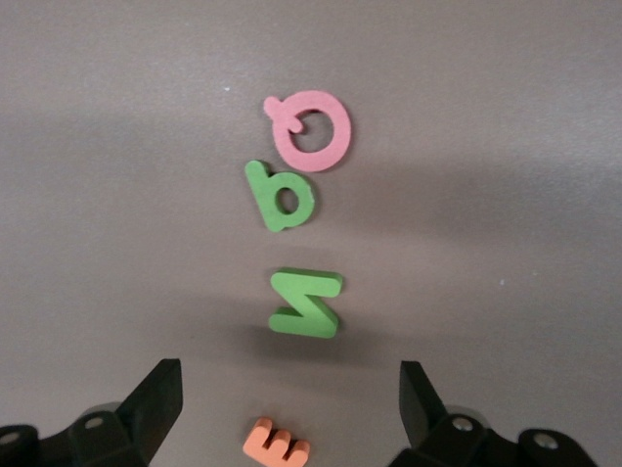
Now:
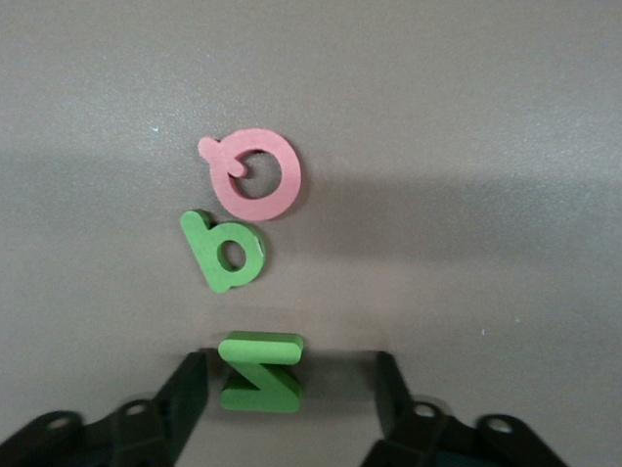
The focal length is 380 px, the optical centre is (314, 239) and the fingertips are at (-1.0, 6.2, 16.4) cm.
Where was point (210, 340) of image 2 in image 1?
[264, 273]
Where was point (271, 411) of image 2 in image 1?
[311, 337]
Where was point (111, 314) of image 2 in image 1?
[182, 246]
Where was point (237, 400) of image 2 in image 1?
[283, 324]
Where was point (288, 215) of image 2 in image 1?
[336, 168]
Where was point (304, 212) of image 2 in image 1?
[350, 166]
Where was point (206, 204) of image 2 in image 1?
[267, 155]
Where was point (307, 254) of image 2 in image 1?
[351, 203]
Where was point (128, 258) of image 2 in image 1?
[198, 200]
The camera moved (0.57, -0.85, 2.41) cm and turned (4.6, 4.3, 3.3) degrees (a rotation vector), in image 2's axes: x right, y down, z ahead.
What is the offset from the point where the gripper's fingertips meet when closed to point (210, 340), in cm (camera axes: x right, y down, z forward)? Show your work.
In image 1: (264, 273)
Lens distortion: small
Without the rotation = (264, 273) rotated by (-4.6, -4.3, -3.3) degrees = (237, 308)
Shift in y = 308 - 340 = -32 px
Pixels from centre = 308 - 239 = 69 px
Depth = (focal length * move down - pixels from centre * move ahead) / shift = (380 * (-0.85) - 69 * 2.41) / (-32) = (-323 - 166.29) / (-32) = -489.29 / (-32) = 15.3 cm
Right of the camera = (x - centre x) * depth / focal length = (210 - 314) * 15.3 / 380 = -4.2 cm
Down from the camera = (y - centre y) * depth / focal length = (340 - 239) * 15.3 / 380 = 4.1 cm
From the fingertips = (right, down, depth) - fingertips = (-4.2, 4.1, 15.3) - (-1.0, 6.2, 16.4) = (-3.2, -2.1, -1.1) cm
Between the fingers? no
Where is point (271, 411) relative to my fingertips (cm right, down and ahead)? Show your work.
In image 1: (311, 337)
Lens distortion: small
Without the rotation = (311, 337) rotated by (-4.6, -4.3, -3.3) degrees = (289, 371)
Shift in y = 371 - 411 = -40 px
Pixels from centre = 371 - 239 = 132 px
Depth = (focal length * move down - pixels from centre * move ahead) / shift = (380 * (-0.85) - 132 * 2.41) / (-40) = (-323 - 318.12) / (-40) = -641.12 / (-40) = 16.0 cm
Right of the camera = (x - centre x) * depth / focal length = (271 - 314) * 16.0 / 380 = -1.8 cm
Down from the camera = (y - centre y) * depth / focal length = (411 - 239) * 16.0 / 380 = 7.2 cm
From the fingertips = (right, down, depth) - fingertips = (-1.8, 7.2, 16.0) - (-1.0, 6.2, 16.4) = (-0.8, 1.0, -0.4) cm
Between the fingers? maybe
